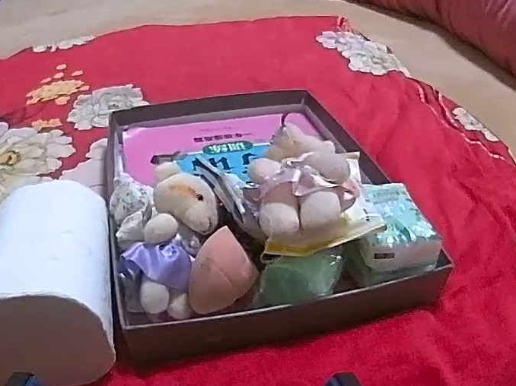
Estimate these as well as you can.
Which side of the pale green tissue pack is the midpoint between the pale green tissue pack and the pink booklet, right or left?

left

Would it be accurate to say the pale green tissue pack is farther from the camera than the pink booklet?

no

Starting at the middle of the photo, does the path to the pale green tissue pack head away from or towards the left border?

away from

